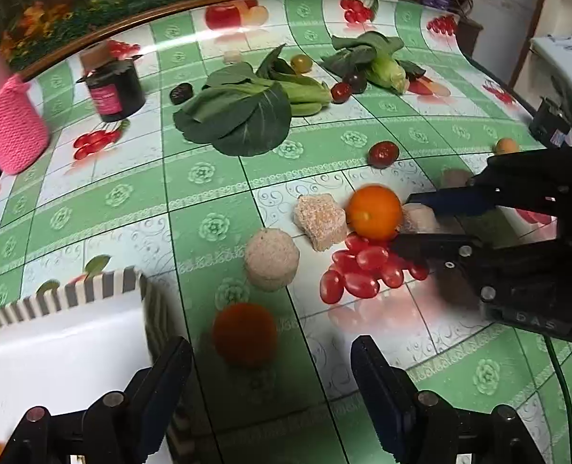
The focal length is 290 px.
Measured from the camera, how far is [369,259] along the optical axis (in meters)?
0.17

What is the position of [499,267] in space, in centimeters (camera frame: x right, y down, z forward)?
(10.1, 1.3, 10.9)

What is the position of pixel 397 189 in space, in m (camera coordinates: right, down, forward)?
(0.082, -0.032, 0.203)

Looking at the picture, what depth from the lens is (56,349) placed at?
0.415 ft

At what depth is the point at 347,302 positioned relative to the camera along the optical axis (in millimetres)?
154

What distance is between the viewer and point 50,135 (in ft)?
0.87

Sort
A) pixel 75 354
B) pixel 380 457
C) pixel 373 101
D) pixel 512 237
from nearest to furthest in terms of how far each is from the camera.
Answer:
pixel 380 457
pixel 75 354
pixel 512 237
pixel 373 101

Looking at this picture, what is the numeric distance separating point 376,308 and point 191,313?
0.10 meters

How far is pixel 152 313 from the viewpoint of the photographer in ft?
0.39

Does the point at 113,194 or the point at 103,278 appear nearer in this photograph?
the point at 103,278

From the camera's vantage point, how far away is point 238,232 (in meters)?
0.18

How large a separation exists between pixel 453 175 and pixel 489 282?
106 mm

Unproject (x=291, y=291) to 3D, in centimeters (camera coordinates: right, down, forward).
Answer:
(0.3, 3.2, 15.7)

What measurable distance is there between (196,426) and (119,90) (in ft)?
0.99

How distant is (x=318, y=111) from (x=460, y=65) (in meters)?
0.39

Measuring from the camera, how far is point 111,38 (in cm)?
29.4

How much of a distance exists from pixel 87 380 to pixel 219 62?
0.38 meters

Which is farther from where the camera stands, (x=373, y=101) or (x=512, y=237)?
(x=373, y=101)

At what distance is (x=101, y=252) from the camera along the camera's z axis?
0.556 feet

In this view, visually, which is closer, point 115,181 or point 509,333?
point 509,333

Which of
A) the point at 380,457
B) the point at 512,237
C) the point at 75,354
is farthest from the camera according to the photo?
the point at 512,237

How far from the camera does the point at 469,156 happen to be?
0.776 feet

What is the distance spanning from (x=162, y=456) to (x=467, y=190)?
0.733 feet
